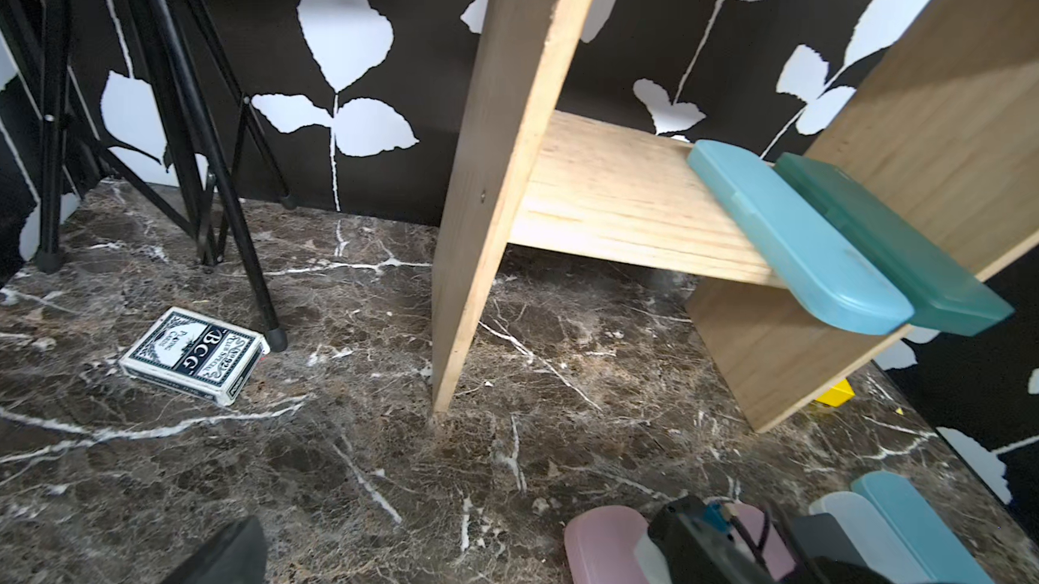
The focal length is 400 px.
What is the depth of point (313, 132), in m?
0.51
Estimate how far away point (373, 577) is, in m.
0.29
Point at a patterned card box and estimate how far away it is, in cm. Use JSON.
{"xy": [192, 355], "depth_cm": 35.5}
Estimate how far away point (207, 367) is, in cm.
35.0
